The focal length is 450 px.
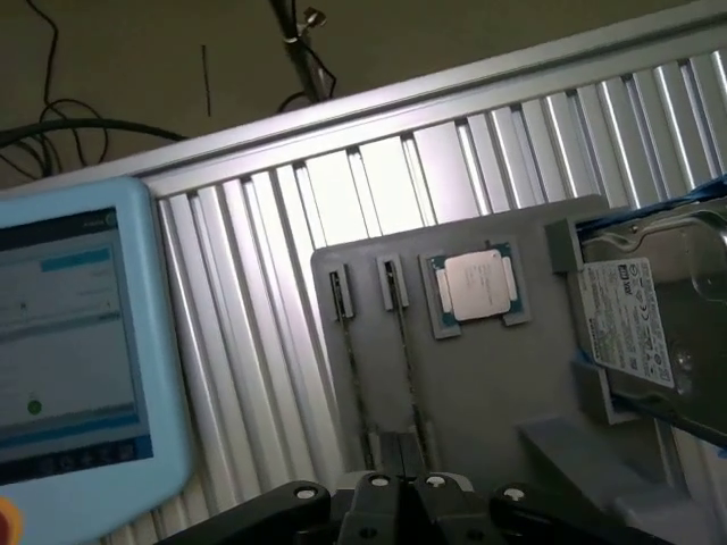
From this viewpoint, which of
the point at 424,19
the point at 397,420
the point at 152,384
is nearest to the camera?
the point at 152,384

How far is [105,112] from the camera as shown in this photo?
1.257m

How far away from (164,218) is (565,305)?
0.288m

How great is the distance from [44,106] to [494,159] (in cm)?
144.6

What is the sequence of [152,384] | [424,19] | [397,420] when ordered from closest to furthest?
[152,384]
[397,420]
[424,19]

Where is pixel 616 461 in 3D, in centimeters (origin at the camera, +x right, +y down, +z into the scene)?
(12.6, 9.1, 22.0)

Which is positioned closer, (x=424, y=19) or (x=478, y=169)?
(x=478, y=169)

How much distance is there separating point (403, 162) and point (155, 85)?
3.983ft

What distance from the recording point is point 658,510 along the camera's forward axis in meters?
0.166

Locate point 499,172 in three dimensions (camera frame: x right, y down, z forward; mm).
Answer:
(96, -75, 315)

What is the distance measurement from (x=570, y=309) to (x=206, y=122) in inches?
46.86

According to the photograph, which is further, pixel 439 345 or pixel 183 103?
pixel 183 103

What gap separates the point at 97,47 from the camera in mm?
1276

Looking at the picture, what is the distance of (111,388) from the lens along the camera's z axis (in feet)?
0.937

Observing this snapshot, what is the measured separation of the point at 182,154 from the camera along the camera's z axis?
32.2 cm

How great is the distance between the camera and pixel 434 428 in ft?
0.997

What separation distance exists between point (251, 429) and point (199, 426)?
0.037 metres

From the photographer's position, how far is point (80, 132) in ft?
4.175

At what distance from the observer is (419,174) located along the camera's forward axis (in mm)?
319

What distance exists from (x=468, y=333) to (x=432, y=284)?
43 mm

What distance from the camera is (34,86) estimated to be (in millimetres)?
1277

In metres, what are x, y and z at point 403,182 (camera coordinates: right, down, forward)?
(0.029, -0.068, 0.316)

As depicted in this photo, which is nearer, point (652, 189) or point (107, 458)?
point (107, 458)
